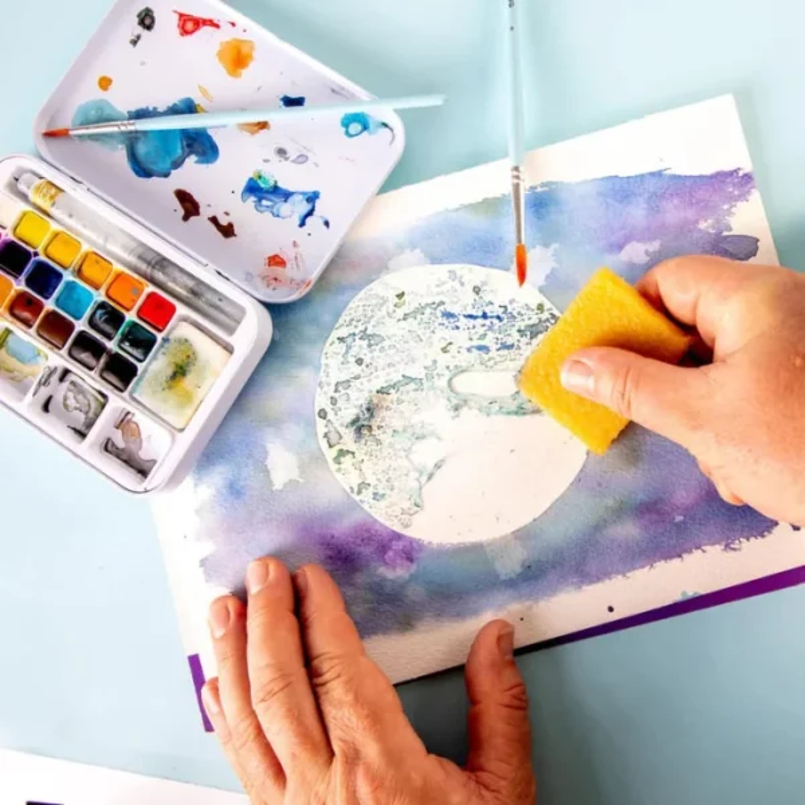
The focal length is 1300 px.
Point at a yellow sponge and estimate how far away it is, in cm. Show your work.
Position in the image: (597, 329)
Endpoints: (553, 416), (639, 294)
Size in pixels = √((639 − 553)² + (416 − 294)²) = 149 px
Actual size ≈ 6.3 cm
Distance = focal length × actual size / size in pixels = 1300 × 6.3 / 149 = 55.0 cm
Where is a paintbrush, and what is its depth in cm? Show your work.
Position in the image: (240, 117)
Endpoints: (44, 133), (444, 98)
Size in pixels = √((444 − 44)² + (133 − 98)²) = 402 px
Actual size ≈ 17.7 cm
Distance = focal length × actual size / size in pixels = 1300 × 17.7 / 402 = 57.2 cm
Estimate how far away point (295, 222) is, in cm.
58.1
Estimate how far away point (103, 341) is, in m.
0.57
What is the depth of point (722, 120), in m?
0.57
